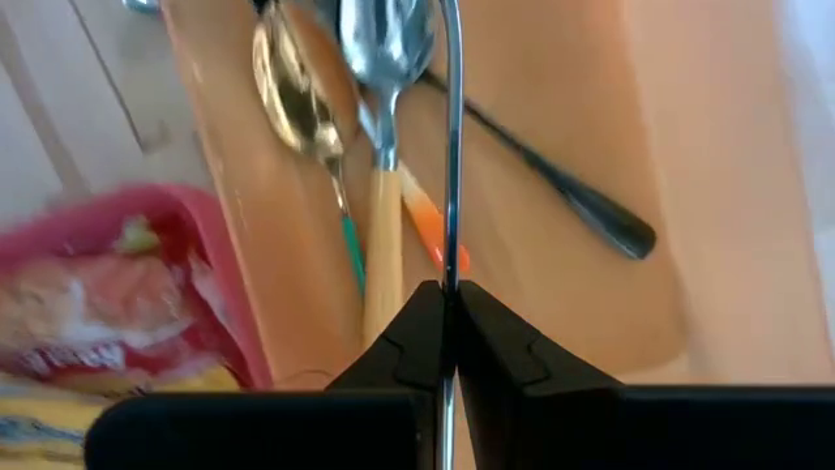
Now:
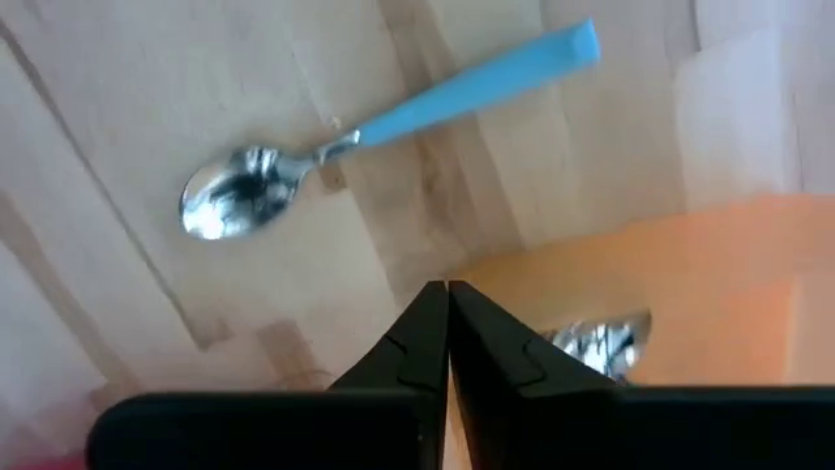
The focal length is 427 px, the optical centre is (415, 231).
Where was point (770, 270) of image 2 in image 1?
[689, 65]
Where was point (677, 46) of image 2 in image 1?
out of view
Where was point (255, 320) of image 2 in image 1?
[191, 125]
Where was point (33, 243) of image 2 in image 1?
[19, 55]
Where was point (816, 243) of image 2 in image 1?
[730, 33]
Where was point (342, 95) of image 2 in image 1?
out of view
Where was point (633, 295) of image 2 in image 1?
[548, 97]
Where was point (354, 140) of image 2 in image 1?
out of view
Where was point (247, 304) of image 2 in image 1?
[185, 109]
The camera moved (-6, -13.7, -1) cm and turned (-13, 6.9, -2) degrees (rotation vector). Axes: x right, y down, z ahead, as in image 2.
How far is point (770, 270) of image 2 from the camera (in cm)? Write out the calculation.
In image 1: (689, 65)
Lens distortion: small
With the camera's turn undone = (689, 65) rotated by (13, -6.9, 2) degrees = (655, -32)
Parallax in y = -32 − 270 = -302 px
Pixels from centre = -32 − 231 = -263 px
Depth = (focal length × move down − pixels from centre × move ahead) ÷ parallax = (427 × (-13.7) − (-263) × (-1)) ÷ (-302) = (-5849.9 − 263) ÷ (-302) = -6112.9 ÷ (-302) = 20.2 cm
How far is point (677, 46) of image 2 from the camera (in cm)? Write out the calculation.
In image 1: out of view, so can't triangulate
Depth by eye ≈ 16.2 cm
